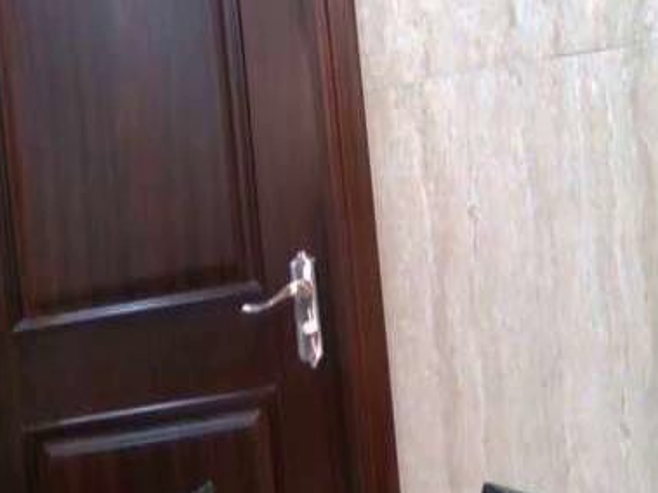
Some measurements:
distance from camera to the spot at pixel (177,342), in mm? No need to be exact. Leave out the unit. 947
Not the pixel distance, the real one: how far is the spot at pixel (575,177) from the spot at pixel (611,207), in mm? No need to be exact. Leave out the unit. 63
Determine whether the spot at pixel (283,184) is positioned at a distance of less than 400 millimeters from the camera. no
